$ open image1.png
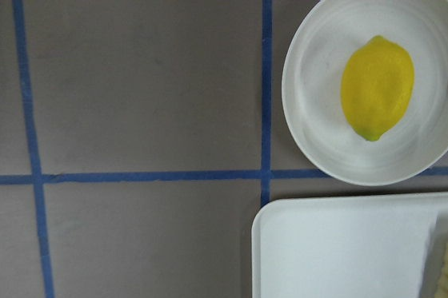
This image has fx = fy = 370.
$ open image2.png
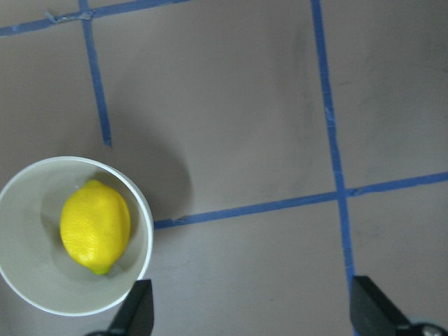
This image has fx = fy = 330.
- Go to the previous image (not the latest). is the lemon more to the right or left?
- right
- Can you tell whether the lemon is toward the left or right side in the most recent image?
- left
